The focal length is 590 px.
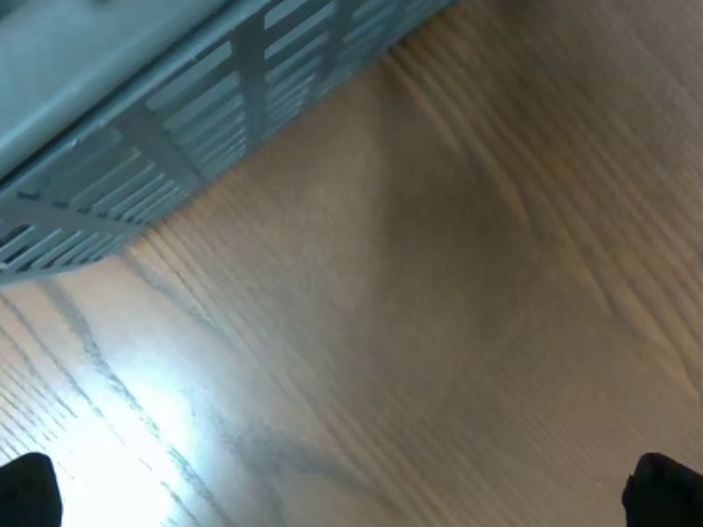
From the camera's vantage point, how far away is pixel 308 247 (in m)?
0.356

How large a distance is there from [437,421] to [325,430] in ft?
0.227

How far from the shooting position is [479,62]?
37.5cm

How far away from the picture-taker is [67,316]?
33.8cm

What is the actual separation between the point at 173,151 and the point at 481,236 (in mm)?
216

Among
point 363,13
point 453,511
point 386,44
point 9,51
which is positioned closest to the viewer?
point 9,51

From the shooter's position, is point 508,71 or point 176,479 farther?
point 508,71

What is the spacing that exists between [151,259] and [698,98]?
0.364 metres

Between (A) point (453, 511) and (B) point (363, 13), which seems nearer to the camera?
(B) point (363, 13)

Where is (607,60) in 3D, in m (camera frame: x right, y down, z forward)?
(0.165, -0.130, 0.385)

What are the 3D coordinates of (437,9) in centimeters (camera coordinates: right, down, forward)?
(5.0, -14.6, 34.5)

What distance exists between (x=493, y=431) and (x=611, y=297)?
114 mm

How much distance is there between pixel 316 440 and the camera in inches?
13.80

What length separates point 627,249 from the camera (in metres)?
0.379

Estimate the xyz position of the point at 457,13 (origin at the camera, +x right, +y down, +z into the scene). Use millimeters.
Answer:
(66, -156, 374)

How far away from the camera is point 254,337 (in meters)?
0.350

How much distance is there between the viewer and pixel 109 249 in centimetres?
31.2

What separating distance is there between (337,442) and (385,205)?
147 mm

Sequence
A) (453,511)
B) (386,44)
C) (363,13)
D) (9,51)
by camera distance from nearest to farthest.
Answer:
(9,51)
(363,13)
(386,44)
(453,511)

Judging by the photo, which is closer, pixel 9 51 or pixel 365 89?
pixel 9 51

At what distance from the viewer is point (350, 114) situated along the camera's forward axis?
0.363 metres

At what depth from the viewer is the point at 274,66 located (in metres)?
0.193

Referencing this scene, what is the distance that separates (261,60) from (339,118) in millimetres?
187
